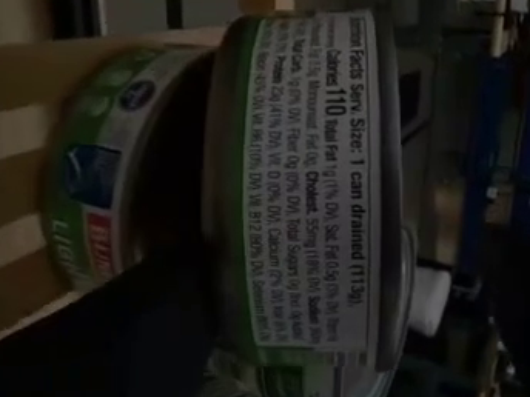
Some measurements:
How far is the green-labelled tin at [125, 159] from me, looking through this camera (centimetres)? Number only.

11.6

The green-labelled tin at [125, 159] left of the gripper? Yes or no?

Yes

Do you know how far the fingertips are from the printed label at [310, 180] (centimetres)? Number only.

2.5

How much do I need to move up or down, in my own frame, to center the gripper on the green-labelled tin at [125, 159] (centimetres)? Number only. Count down as positive.

-1.4

